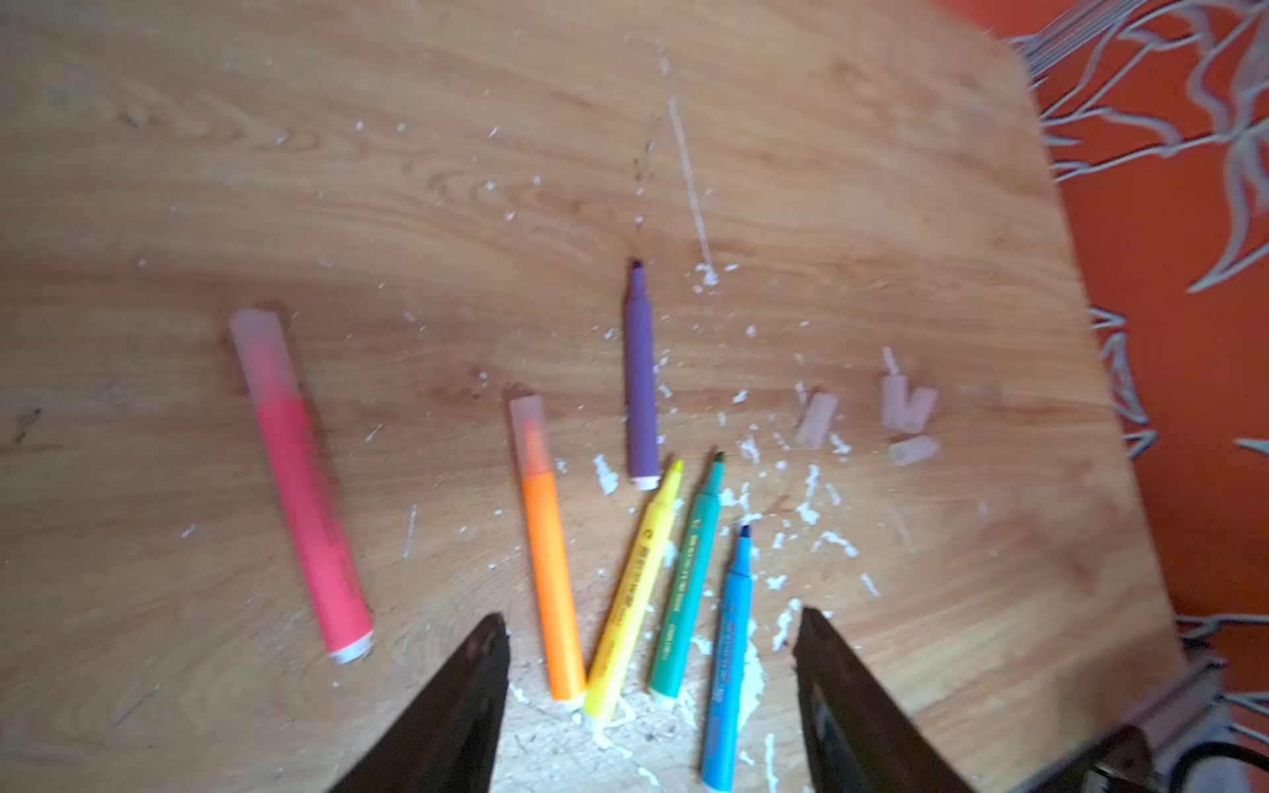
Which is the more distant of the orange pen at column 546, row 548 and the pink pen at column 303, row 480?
The orange pen
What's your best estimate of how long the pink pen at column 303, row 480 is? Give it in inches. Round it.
~5in
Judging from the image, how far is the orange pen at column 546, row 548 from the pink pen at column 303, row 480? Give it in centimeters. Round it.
~10cm
